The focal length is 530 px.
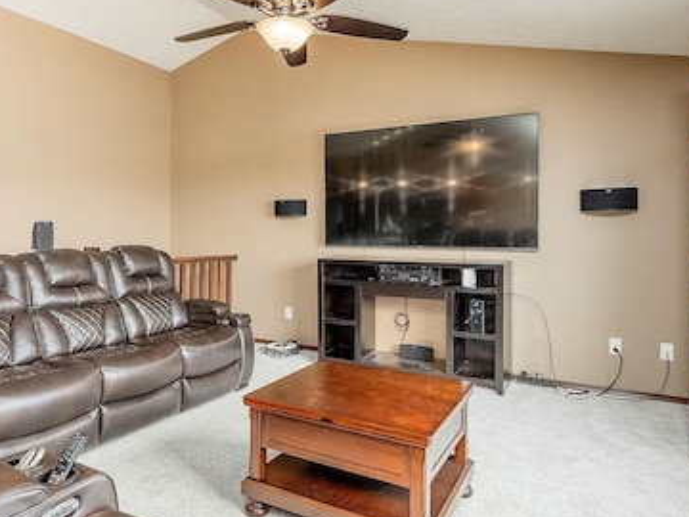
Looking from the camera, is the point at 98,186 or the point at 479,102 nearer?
the point at 479,102

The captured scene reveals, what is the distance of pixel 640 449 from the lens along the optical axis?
3.04m

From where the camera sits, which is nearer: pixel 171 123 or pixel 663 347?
pixel 663 347

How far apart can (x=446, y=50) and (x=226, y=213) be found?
280 centimetres

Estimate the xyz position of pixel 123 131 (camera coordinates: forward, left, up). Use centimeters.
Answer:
(560, 242, 140)

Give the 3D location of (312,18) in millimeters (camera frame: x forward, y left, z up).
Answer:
(2502, 157, 1166)

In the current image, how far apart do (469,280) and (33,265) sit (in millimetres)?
3042

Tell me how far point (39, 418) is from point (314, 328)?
9.62 ft

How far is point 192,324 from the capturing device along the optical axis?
4.01 metres

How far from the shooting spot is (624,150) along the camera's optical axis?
154 inches

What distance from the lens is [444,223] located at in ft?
14.7

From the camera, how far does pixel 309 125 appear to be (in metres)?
5.14

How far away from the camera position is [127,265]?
152 inches

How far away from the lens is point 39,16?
4.59 metres

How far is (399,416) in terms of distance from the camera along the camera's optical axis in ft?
6.86

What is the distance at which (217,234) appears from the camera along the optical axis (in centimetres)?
579

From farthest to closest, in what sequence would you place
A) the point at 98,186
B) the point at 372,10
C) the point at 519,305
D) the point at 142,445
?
the point at 98,186
the point at 519,305
the point at 372,10
the point at 142,445

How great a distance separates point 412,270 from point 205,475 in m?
2.31

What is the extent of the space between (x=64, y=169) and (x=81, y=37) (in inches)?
52.5

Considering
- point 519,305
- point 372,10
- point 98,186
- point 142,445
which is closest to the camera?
point 142,445

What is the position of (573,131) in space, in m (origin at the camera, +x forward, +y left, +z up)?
(4.05, -1.72, 0.97)

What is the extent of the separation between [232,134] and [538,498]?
4.49 meters

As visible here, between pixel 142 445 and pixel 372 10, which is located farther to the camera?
pixel 372 10
